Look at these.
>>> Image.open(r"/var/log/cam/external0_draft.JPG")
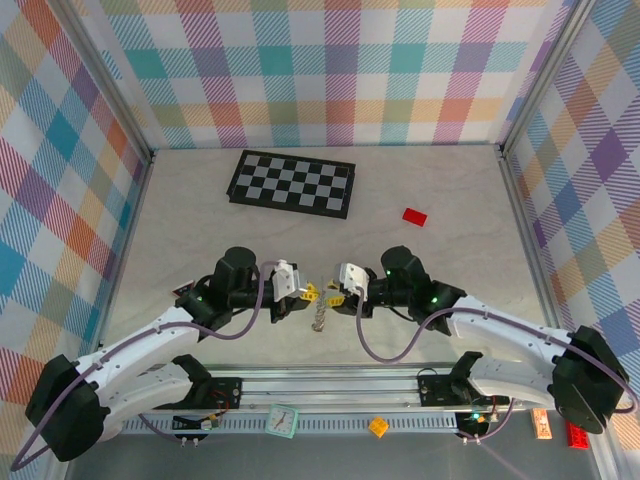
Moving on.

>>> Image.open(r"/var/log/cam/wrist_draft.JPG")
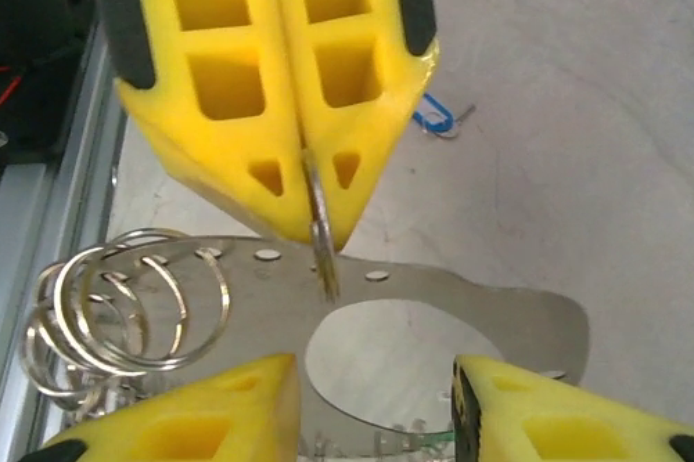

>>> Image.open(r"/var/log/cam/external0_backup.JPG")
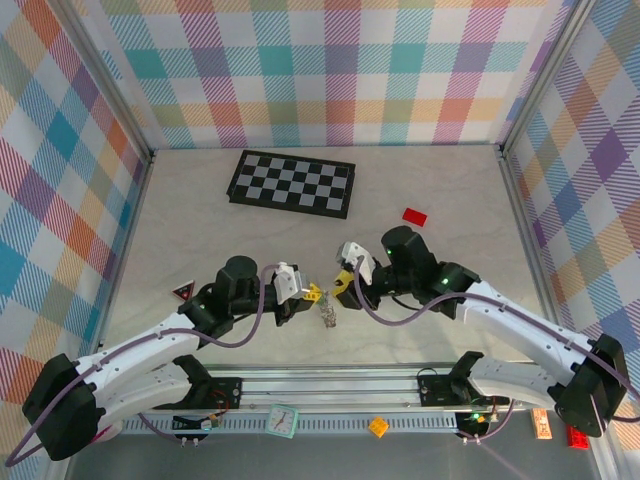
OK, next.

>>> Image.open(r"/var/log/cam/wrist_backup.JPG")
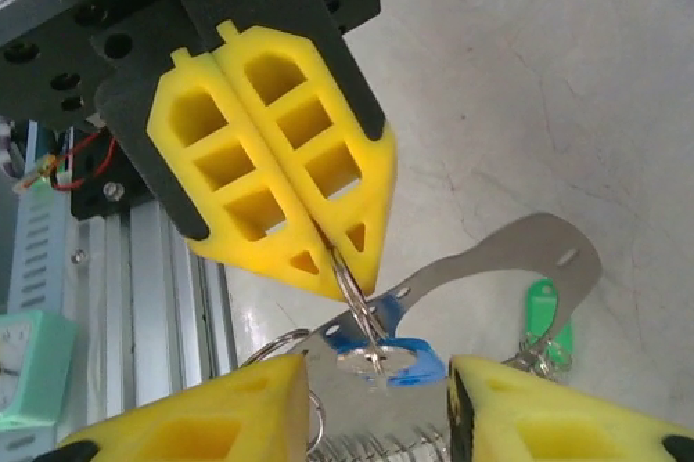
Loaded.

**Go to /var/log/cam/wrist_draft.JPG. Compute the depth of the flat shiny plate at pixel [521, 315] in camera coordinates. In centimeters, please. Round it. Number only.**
29

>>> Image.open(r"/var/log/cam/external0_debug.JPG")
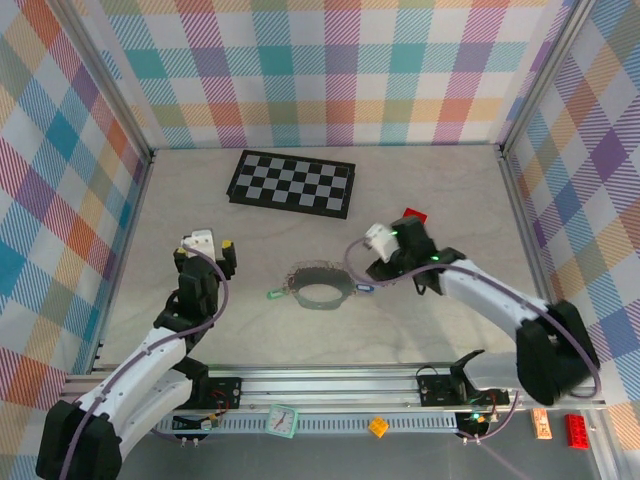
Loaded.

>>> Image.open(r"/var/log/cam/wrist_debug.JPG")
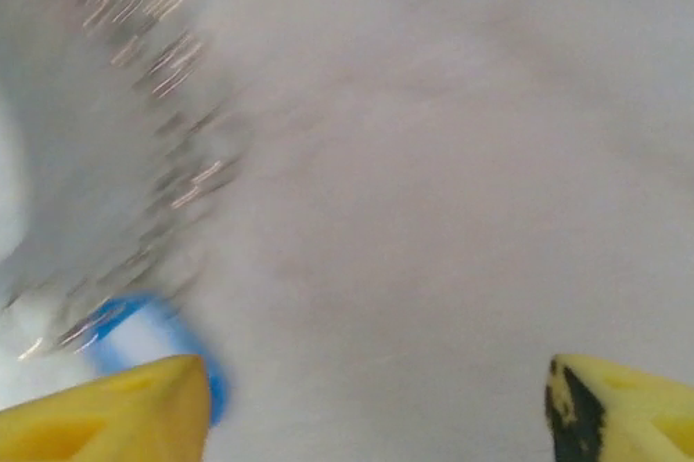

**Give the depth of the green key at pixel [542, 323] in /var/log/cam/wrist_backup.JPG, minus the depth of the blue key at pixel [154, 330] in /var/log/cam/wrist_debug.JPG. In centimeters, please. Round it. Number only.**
11

